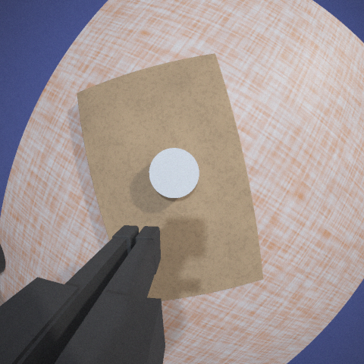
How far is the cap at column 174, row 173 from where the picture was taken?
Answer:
16.4cm
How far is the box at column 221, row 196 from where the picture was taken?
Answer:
18.6cm
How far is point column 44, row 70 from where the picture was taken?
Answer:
98.3cm
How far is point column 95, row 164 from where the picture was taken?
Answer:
18.9cm
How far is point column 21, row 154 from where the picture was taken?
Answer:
21.4cm
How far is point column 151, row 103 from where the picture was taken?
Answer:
18.1cm
